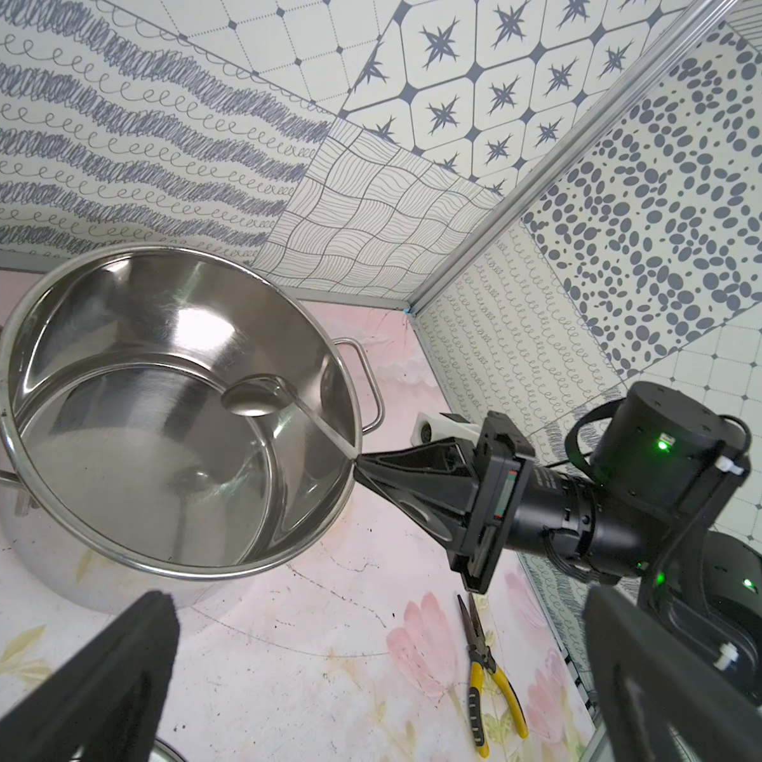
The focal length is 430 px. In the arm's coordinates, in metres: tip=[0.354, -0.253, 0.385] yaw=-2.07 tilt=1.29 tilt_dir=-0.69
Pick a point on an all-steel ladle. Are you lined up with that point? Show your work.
All-steel ladle: pixel (255, 401)
Spot straight below the gripper: (100, 749)
Offset right in the image ≈ 0.021 m
Offset up in the image ≈ 0.243 m
Image right, in the arm's axes = (cos(yaw), sin(yaw)) = (cos(-2.07), sin(-2.07)) = (-0.479, -0.878)
Image up, in the arm's axes = (-sin(yaw), cos(yaw)) = (0.878, -0.479)
Move = offset right * image right + offset up * image up = 0.021 * (-0.479, -0.878) + 0.243 * (0.878, -0.479) = (0.203, -0.135) m
New position = tip + move = (0.354, -0.253) + (0.203, -0.135) = (0.557, -0.388) m
Distance to move = sqrt(0.203^2 + (-0.135)^2) = 0.244 m
Lined up (within 0.02 m)? 0.244 >= 0.02, so no
